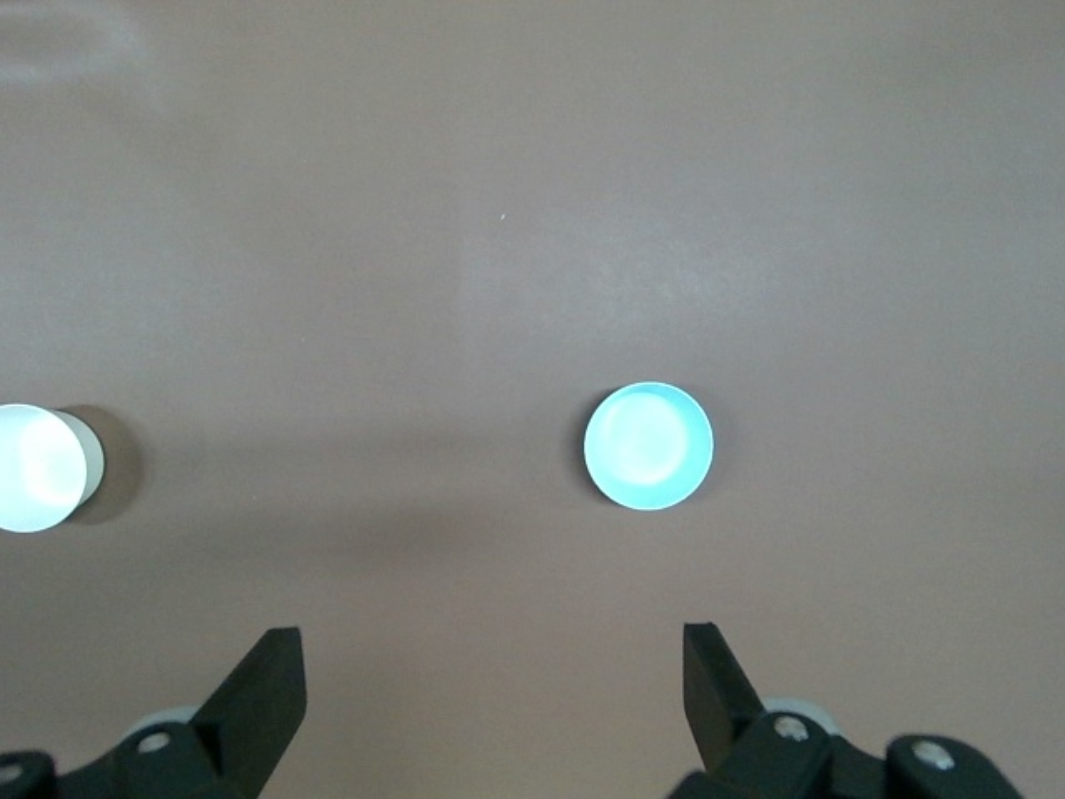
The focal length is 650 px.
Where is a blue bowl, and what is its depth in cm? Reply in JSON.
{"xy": [649, 436], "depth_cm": 63.5}
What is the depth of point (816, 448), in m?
0.643
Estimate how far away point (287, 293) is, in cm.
62.6
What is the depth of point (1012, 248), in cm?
62.3
